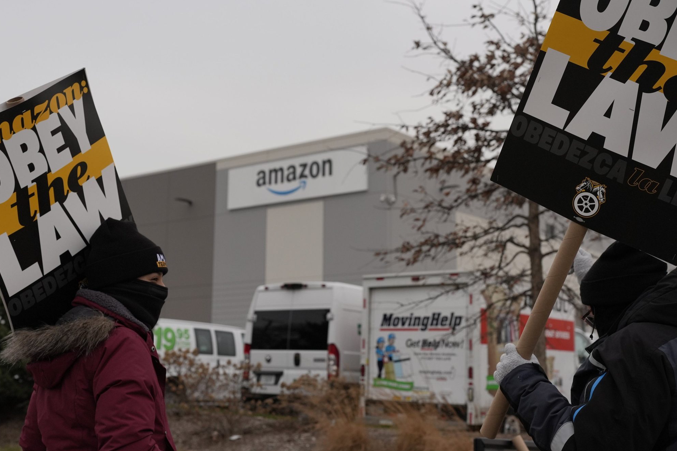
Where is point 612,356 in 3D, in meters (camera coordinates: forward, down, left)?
(2.44, 0.40, -0.85)

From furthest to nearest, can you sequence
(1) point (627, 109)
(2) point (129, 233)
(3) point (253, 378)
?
(3) point (253, 378), (2) point (129, 233), (1) point (627, 109)

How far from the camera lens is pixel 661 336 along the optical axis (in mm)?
2445

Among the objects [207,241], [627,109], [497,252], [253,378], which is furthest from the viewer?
[207,241]

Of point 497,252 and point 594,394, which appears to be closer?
point 594,394

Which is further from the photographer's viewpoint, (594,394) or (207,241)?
(207,241)

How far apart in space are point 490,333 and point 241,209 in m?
27.0

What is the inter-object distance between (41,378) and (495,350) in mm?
10466

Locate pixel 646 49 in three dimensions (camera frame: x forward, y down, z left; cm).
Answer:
(289, -65, -115)

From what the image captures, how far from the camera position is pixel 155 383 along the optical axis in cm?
313

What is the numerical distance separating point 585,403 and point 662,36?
138 cm

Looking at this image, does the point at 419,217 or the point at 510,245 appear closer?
the point at 419,217

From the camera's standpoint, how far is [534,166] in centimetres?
302

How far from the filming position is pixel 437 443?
8.48m

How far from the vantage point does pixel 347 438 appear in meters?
9.63

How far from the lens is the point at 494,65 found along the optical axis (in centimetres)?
821

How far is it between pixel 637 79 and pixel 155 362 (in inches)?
86.0

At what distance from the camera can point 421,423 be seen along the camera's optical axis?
9.10 metres

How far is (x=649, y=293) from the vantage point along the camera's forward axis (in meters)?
2.65

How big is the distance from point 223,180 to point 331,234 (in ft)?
24.4

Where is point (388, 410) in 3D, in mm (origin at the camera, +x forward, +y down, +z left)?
(10026, 2321, -628)

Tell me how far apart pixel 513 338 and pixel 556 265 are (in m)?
9.82

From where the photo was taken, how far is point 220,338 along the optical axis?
19.5 meters
